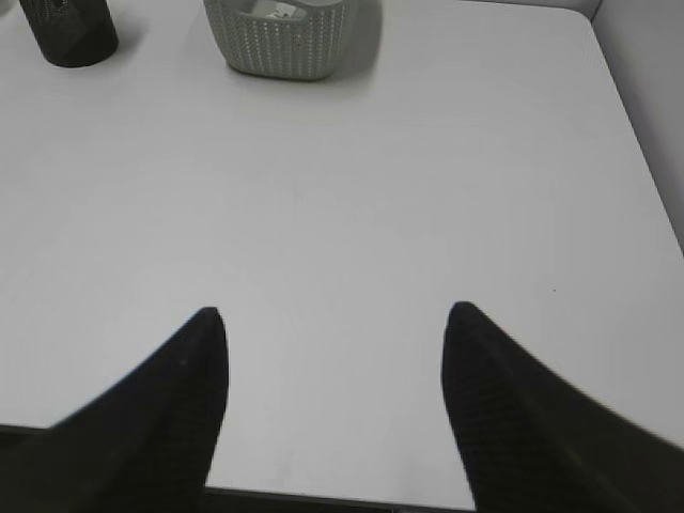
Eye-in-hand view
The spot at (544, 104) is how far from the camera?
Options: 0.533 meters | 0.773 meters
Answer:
0.533 meters
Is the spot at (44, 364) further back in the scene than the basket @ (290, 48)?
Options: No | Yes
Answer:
No
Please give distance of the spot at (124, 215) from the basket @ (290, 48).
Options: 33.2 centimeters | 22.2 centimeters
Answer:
22.2 centimeters
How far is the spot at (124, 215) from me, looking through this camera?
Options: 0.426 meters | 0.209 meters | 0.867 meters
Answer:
0.426 meters
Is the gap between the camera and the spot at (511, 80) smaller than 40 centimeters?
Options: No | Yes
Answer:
No
